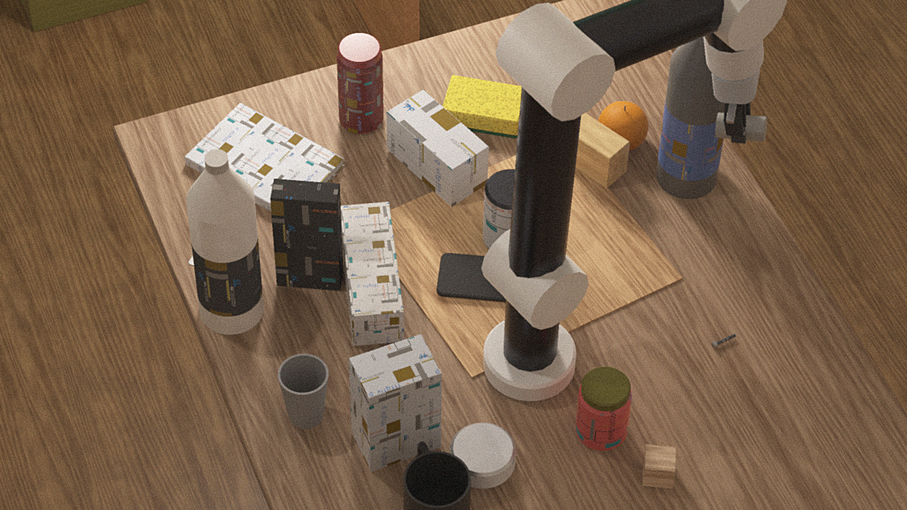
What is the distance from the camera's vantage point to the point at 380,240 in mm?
3073

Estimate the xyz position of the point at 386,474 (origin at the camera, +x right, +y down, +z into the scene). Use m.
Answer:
(-0.087, 0.285, 2.914)

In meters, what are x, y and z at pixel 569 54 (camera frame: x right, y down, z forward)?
(0.130, -0.224, 2.523)

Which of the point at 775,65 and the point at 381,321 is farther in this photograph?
the point at 775,65

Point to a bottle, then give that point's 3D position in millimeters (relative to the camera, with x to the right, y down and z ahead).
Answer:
[224, 247], at (-295, -10, 2910)

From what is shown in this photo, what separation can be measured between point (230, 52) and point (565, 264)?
1979 mm

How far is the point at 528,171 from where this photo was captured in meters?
2.681

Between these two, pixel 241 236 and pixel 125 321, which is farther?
pixel 125 321

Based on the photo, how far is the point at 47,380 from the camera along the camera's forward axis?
13.560 ft

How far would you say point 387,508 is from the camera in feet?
9.454

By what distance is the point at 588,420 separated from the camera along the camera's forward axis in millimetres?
2895

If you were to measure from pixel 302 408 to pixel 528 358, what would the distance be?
0.998 feet

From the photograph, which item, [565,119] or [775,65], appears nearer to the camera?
[565,119]

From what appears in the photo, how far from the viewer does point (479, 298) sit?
3.090 m

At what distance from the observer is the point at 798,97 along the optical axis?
4.609 m

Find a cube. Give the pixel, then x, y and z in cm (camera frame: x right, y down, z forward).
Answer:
(659, 466), at (26.3, 27.1, 288.1)

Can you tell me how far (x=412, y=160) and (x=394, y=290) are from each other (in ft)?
0.895

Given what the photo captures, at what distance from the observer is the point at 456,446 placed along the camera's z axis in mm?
2901

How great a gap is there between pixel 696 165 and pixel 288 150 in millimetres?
585
